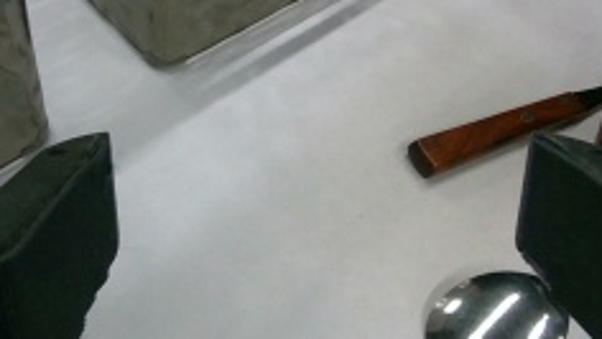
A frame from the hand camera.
### Please determine how far apart the fork at pixel (503,131) and the spot at pixel (271,133) are.
Options: 0.4 inches | 4.0 inches | 1.9 inches | 0.9 inches
4.0 inches

### Please determine how far apart the spot at pixel (565,182) and the spot at pixel (77,271) are.
Options: 0.9 inches | 1.6 inches | 0.5 inches | 2.9 inches
2.9 inches

### Please determine how far apart the spot at pixel (312,258) and the spot at pixel (401,228) are.
Options: 6.2 inches | 1.6 inches | 3.1 inches
1.6 inches

### Please determine how far apart the spot at pixel (491,230) and the spot at pixel (434,248) are.
Options: 1.1 inches | 1.9 inches
1.1 inches

### Report the depth value at the spot at pixel (271,133).
Options: 13.6 inches | 9.0 inches
9.0 inches

### The fork at pixel (503,131) — depth?
Options: 9.7 inches | 14.9 inches
9.7 inches

### Find the depth of the spot at pixel (565,182).
Options: 6.3 inches | 1.0 inches | 3.4 inches | 1.9 inches
3.4 inches

### Pick the nearer of the spot at pixel (77,271) and the spot at pixel (312,258).
Options: the spot at pixel (312,258) | the spot at pixel (77,271)
the spot at pixel (77,271)

